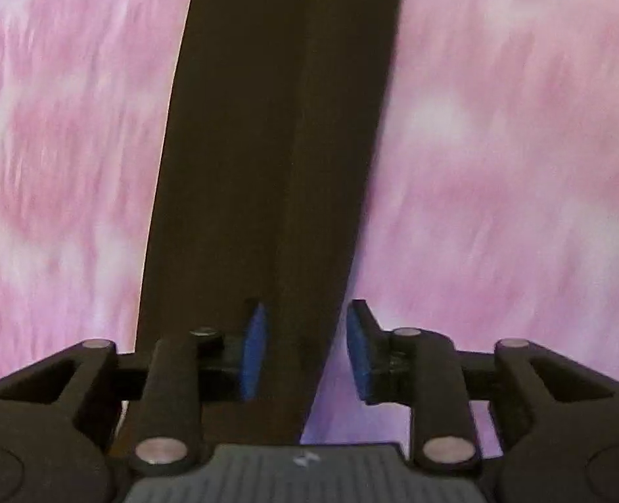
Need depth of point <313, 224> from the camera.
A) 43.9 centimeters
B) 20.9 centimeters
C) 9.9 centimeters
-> B)
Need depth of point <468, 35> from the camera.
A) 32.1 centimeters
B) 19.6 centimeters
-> B)
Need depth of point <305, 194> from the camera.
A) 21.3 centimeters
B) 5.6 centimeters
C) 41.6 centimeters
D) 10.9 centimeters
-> A)
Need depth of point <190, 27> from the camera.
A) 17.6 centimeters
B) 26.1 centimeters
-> B)
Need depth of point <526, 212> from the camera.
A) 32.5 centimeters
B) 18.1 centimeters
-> B)
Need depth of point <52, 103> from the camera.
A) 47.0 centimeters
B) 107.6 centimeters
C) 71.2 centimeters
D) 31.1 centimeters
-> D)
